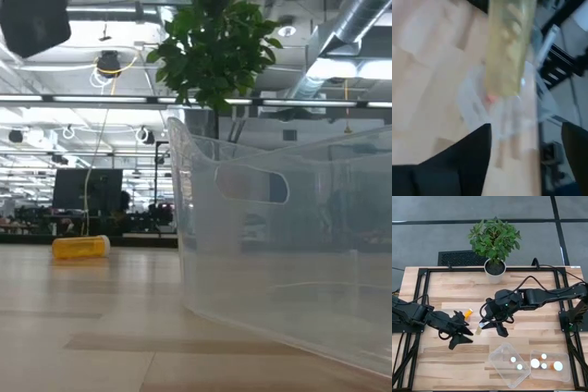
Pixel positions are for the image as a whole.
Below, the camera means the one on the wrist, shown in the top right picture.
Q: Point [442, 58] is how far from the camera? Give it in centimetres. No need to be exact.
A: 40 cm
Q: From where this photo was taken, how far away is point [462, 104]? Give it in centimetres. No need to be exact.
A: 37 cm
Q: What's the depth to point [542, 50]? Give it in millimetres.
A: 585 mm
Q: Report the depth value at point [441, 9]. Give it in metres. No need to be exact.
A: 0.48 m
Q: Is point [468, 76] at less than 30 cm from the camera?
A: No
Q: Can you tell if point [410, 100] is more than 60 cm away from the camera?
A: No
